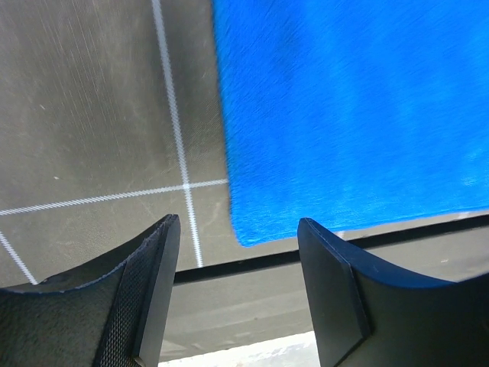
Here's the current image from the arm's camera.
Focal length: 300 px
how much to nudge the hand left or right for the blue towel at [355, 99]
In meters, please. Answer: 0.061 m to the right.
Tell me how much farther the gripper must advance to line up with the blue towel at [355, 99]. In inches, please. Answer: 2.0 in.
